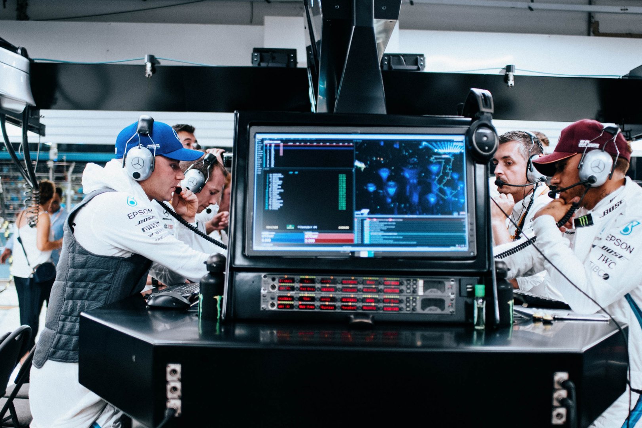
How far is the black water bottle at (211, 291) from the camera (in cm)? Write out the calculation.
Edges: (214, 254), (208, 320)
Actual span ≈ 14.3 cm
Span in the image = sqrt((214 - 208)^2 + (320 - 254)^2) = 66 px
Focal length ≈ 520 px
Depth = focal length * actual span / span in the image = 520 * 14.3 / 66 = 112.7 cm
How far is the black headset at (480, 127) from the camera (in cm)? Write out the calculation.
Edges: (474, 88), (484, 163)
Actual span ≈ 16.6 cm
Span in the image = sqrt((484 - 474)^2 + (163 - 88)^2) = 76 px
Depth = focal length * actual span / span in the image = 520 * 16.6 / 76 = 113.6 cm
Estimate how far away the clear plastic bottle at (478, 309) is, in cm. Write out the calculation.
Edges: (479, 284), (479, 329)
Actual span ≈ 9.4 cm
Span in the image = 329 - 284 = 45 px
Depth = focal length * actual span / span in the image = 520 * 9.4 / 45 = 108.6 cm
